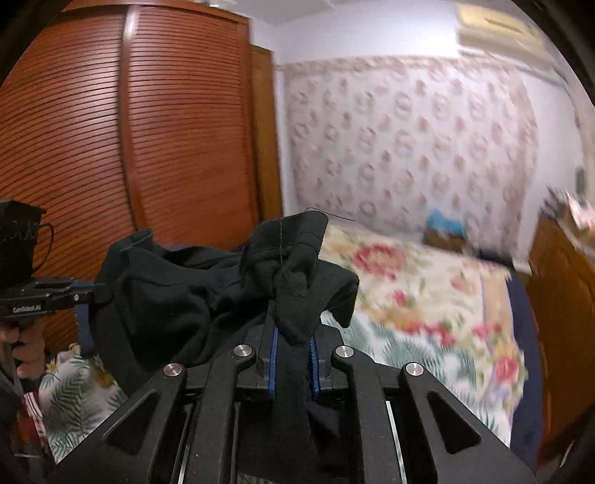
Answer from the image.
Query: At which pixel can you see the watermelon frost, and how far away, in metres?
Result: No watermelon frost in this image
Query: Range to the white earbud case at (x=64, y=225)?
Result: Not in this picture
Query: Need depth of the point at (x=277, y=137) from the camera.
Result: 2.081 m
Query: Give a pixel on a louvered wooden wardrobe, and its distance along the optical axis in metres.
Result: (x=130, y=130), 0.648 m
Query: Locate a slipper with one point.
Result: Can't see any slipper
